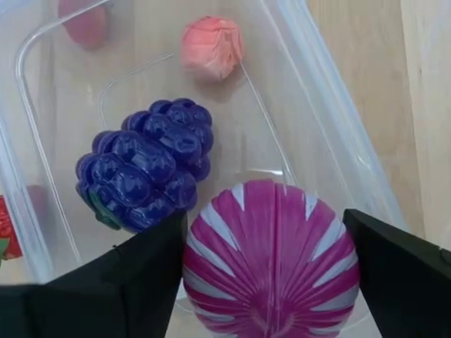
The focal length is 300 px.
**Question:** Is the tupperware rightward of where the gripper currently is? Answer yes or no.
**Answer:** no

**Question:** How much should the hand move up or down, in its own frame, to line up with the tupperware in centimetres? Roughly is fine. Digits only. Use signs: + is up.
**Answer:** 4

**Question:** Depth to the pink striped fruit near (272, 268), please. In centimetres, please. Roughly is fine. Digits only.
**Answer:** 8

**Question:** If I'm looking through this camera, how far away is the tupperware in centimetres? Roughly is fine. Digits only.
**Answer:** 16

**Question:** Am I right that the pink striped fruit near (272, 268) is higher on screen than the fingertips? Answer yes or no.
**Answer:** no

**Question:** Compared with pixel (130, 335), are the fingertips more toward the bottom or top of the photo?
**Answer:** top

